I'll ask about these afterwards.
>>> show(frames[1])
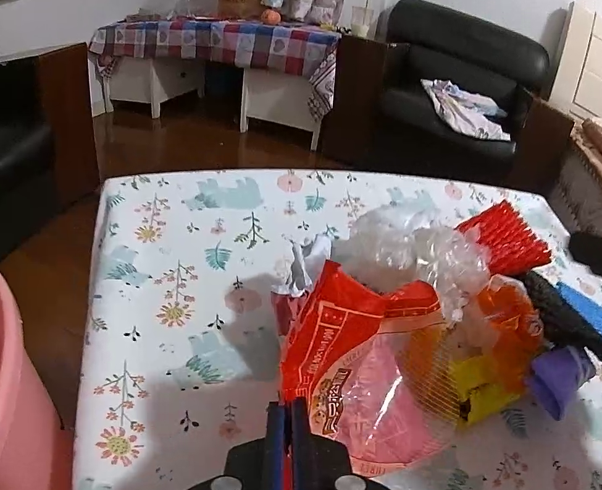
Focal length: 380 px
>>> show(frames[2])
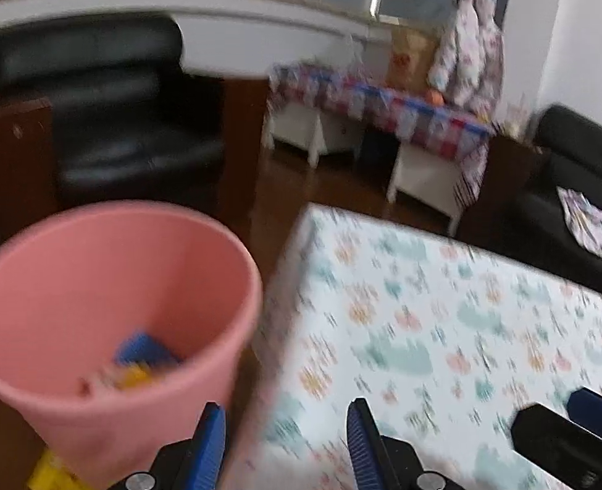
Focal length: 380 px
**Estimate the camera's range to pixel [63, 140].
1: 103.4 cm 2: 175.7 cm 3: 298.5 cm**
1

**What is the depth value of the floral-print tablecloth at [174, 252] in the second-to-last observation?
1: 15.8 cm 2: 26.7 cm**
2

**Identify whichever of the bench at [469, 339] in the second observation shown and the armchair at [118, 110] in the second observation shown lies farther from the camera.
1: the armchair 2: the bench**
1

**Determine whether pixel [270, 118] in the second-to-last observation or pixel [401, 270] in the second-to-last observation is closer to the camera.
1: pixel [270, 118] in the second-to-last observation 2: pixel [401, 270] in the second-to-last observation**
2

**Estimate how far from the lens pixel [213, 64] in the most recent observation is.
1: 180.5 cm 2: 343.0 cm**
1

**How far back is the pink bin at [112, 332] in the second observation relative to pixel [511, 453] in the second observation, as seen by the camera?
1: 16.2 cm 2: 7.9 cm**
1

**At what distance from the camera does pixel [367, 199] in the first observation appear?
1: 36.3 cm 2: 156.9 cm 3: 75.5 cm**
1

